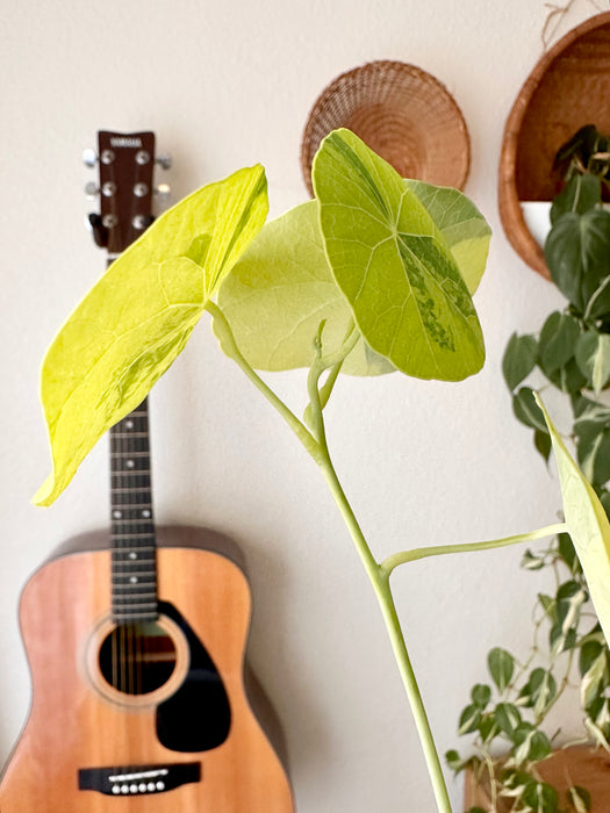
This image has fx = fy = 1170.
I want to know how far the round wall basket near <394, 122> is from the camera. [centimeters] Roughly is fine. Approximately 154cm.
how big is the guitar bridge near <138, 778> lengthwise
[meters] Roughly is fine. Approximately 0.15m.
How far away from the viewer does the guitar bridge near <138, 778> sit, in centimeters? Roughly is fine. Approximately 145cm.
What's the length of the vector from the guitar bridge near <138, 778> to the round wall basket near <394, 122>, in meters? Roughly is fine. Approximately 0.90m.
